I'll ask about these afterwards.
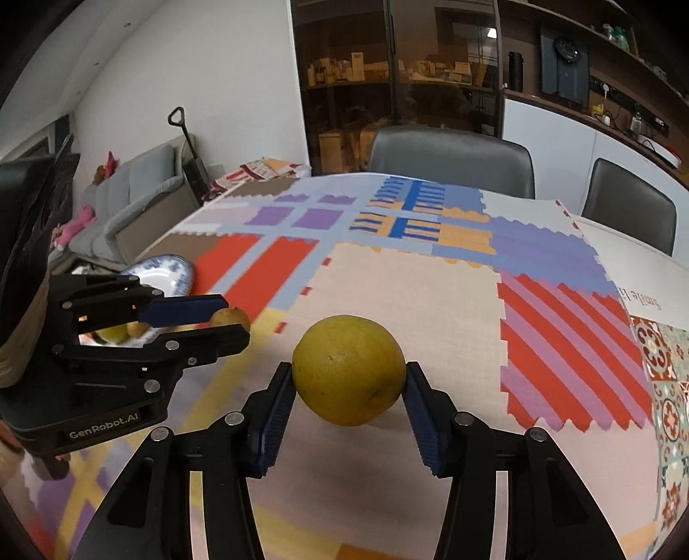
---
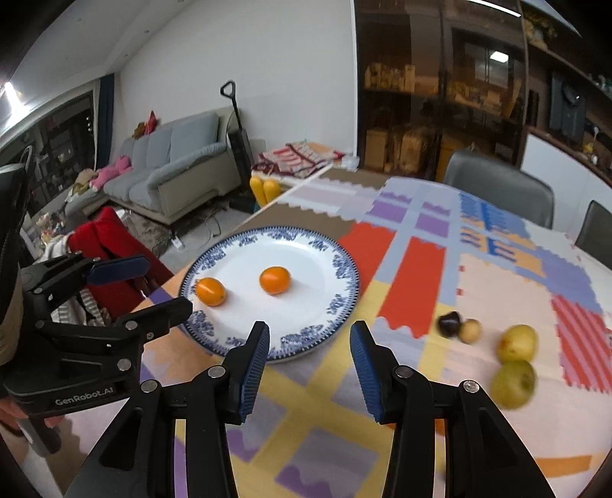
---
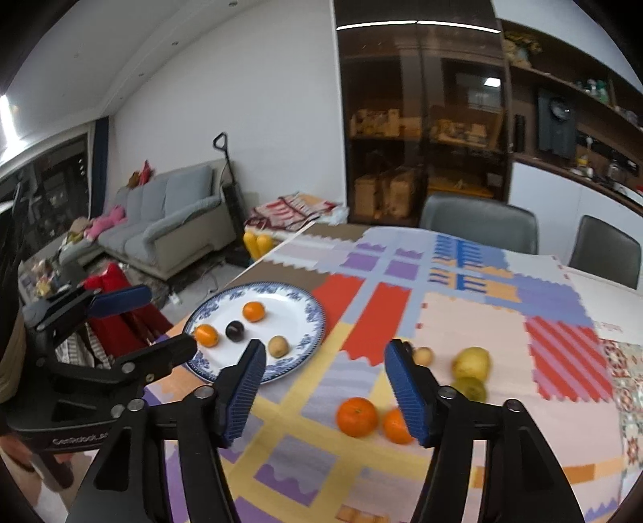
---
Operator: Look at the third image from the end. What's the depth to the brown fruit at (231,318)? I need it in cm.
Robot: Around 14.7 centimeters
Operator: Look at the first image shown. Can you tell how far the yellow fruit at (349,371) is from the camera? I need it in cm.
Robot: Around 9.3 centimeters
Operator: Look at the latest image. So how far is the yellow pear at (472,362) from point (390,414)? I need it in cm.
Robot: Around 10.8 centimeters
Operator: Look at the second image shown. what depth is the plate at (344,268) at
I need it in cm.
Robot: Around 28.5 centimeters
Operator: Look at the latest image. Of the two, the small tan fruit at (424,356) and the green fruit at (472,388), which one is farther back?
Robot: The small tan fruit
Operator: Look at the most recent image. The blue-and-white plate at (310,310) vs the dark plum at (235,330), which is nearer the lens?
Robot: The dark plum
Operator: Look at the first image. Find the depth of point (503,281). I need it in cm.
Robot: Around 24.8 centimeters
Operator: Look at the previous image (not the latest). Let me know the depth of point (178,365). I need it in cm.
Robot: Around 20.1 centimeters
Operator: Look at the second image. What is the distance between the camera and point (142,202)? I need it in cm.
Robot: Around 158.5 centimeters
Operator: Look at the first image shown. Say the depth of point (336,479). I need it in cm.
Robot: Around 13.2 centimeters
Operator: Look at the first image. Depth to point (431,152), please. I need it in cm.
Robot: Around 48.1 centimeters
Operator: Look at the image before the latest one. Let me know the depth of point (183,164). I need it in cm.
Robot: Around 144.1 centimeters
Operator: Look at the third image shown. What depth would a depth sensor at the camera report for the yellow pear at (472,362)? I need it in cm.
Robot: Around 22.5 centimeters
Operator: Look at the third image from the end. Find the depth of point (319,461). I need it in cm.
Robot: Around 14.1 centimeters
